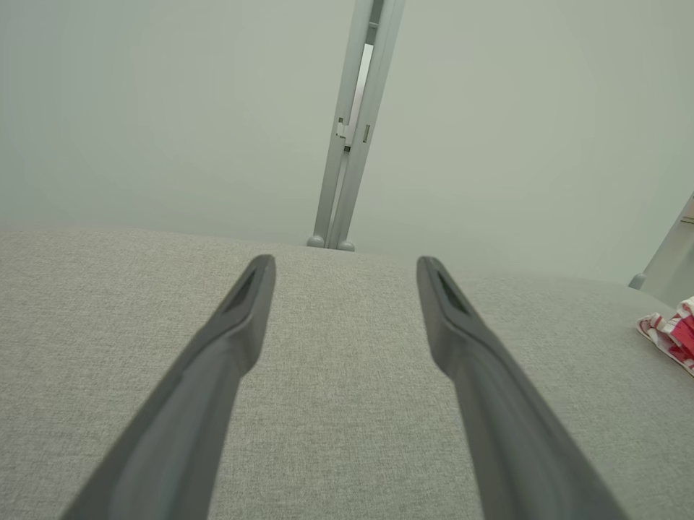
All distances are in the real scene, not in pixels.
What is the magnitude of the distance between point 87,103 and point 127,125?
2.87 inches

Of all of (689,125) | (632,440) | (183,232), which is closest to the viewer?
(632,440)

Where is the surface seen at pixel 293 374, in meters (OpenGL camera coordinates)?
(-0.040, -0.087, -0.270)

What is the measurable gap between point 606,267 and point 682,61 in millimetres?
538

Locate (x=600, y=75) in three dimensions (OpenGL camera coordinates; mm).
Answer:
(543, 396, -741)

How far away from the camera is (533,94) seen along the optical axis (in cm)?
73.4

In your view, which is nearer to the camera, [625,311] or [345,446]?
[345,446]

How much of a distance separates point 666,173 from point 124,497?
124.0 centimetres

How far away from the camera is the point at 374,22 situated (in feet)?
2.046

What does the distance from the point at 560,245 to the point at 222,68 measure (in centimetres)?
91.6

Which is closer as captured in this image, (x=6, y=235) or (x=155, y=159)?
(x=6, y=235)

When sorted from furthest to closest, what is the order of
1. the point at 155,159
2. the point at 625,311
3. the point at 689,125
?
the point at 689,125 → the point at 155,159 → the point at 625,311

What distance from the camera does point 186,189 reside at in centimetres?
70.6

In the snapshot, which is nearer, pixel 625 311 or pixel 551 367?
pixel 551 367

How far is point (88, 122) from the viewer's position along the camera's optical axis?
610 mm

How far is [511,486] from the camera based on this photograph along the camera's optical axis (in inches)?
2.13

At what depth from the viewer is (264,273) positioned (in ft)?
0.321

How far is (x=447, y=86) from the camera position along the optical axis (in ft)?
2.273

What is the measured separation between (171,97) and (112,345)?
1.750 feet

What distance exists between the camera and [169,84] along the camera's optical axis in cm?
60.8

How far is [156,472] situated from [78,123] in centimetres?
77.5

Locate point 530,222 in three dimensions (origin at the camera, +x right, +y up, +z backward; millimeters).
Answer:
(459, 96, -894)

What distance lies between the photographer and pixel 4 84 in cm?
55.3
